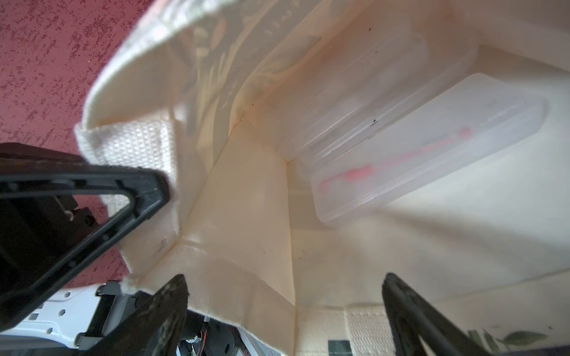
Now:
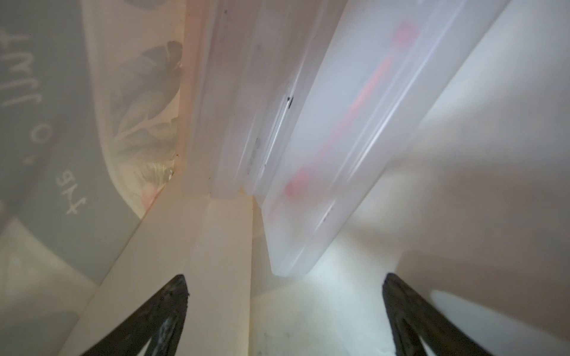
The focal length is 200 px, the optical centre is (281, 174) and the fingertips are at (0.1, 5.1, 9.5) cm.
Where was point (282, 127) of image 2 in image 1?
[361, 132]
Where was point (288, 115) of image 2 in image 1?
[370, 126]
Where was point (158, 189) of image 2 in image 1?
[236, 122]
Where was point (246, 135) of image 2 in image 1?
[329, 125]
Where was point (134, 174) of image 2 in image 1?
[237, 103]
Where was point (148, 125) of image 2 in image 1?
[269, 76]
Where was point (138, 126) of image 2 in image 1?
[266, 74]
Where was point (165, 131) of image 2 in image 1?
[267, 85]
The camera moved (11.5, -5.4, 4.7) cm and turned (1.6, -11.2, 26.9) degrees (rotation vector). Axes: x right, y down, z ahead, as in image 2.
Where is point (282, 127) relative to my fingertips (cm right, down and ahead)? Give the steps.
Same point in image 1: (361, 132)
Lens distortion: small
With the camera's turn undone = (361, 132) rotated by (-1.6, 11.2, -26.9) degrees = (378, 90)
Parallax in x = 378 - 282 = 96 px
Pixels from centre = 378 - 281 = 97 px
Depth = (focal length × move right - pixels from centre × move ahead) / parallax = (200 × 11.5 - 97 × 4.7) / 96 = (2300 - 455.9) / 96 = 1844.1 / 96 = 19.2 cm
Right of the camera ≈ 0.1 cm
Down from the camera ≈ -4.2 cm
From the fingertips = (right, down, depth) - fingertips = (0.1, -4.2, 19.2) - (0.1, 5.1, 9.5) = (0.0, -9.3, 9.7) cm
If I closed now, would that point be between the fingertips? no
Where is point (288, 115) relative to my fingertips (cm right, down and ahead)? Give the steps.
Same point in image 1: (370, 126)
Lens distortion: small
With the camera's turn undone = (370, 126) rotated by (-1.6, 11.2, -26.9) degrees = (385, 80)
Parallax in x = 385 - 288 = 97 px
Pixels from centre = 385 - 281 = 104 px
Depth = (focal length × move right - pixels from centre × move ahead) / parallax = (200 × 11.5 - 104 × 4.7) / 97 = (2300 - 488.8) / 97 = 1811.2 / 97 = 18.7 cm
Right of the camera ≈ 0.6 cm
Down from the camera ≈ -5.2 cm
From the fingertips = (right, down, depth) - fingertips = (0.6, -5.2, 18.7) - (0.1, 5.1, 9.5) = (0.5, -10.3, 9.2) cm
If I closed now, would that point be between the fingertips? no
